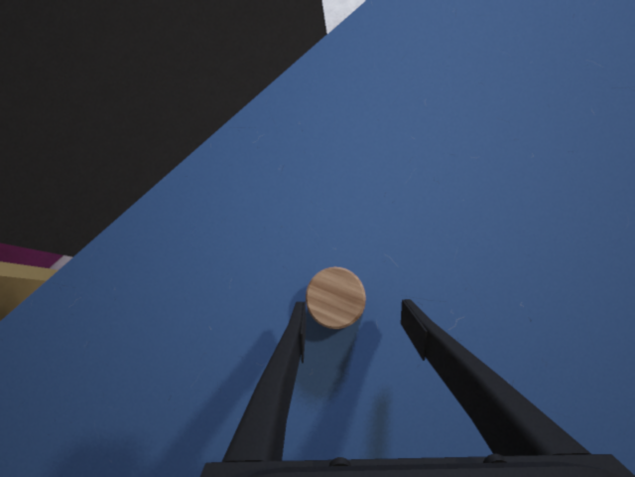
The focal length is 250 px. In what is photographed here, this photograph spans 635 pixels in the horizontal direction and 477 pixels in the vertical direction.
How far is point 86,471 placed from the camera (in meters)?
0.184

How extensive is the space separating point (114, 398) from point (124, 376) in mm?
17

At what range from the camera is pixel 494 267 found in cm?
17.0

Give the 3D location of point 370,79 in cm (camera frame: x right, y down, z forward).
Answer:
(5.0, -14.9, 23.6)

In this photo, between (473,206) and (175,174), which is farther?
(175,174)

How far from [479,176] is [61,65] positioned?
55.8 cm

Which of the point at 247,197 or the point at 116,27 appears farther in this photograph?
the point at 116,27

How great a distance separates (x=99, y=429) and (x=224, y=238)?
0.559ft

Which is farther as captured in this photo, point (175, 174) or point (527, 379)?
point (175, 174)

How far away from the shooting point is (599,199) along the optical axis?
170mm

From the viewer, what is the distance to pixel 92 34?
1.188ft

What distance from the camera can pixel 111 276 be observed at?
0.229 meters

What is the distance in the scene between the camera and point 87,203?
0.515 m

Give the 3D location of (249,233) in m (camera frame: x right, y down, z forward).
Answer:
(-0.058, -0.005, 0.214)

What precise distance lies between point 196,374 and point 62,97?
47.9 cm

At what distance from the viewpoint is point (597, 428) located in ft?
0.452

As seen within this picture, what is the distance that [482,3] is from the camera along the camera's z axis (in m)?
0.236

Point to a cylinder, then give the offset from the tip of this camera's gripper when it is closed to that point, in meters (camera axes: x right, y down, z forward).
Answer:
[335, 297], offset (-0.010, -0.006, 0.012)
